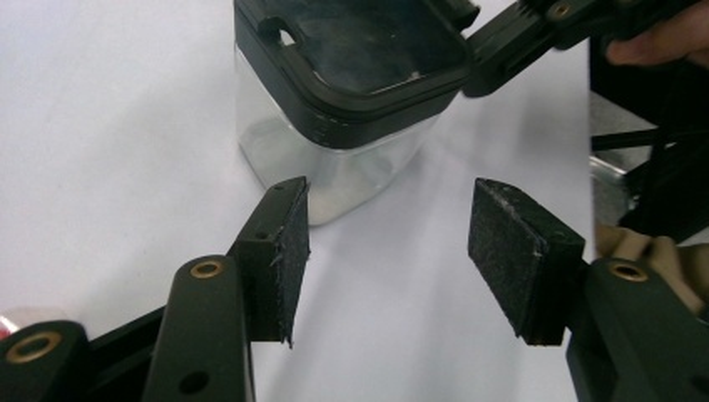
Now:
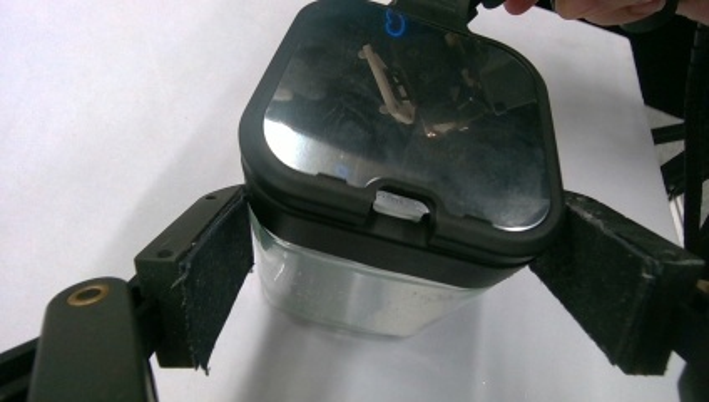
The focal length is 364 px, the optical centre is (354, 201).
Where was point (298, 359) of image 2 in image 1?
hidden
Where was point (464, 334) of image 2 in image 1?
[411, 204]
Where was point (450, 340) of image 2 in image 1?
[401, 207]
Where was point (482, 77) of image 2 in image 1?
out of view
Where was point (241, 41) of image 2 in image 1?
out of view
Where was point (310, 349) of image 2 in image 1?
hidden
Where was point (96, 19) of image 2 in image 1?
out of view
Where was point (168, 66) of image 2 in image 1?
out of view
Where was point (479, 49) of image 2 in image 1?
out of view
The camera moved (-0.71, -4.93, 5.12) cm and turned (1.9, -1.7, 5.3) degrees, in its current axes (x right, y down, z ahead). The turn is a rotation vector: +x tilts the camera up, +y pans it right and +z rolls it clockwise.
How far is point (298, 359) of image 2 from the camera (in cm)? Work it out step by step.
Match in image 1: hidden, so can't triangulate
Estimated depth ≈ 13.3 cm
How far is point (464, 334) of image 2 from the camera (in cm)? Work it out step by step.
Match in image 1: (411, 204)
Lens distortion: small
With the camera's turn undone = (411, 204) rotated by (-1.9, 1.7, -5.3) degrees = (423, 210)
Disparity in y = 210 − 334 = -124 px
Pixels from centre = 210 − 201 = 9 px
Depth = (focal length × move down − pixels from centre × move ahead) ÷ disparity = (364 × (-4.93) − 9 × 5.12) ÷ (-124) = (-1794.52 − 46.08) ÷ (-124) = -1840.6 ÷ (-124) = 14.8 cm
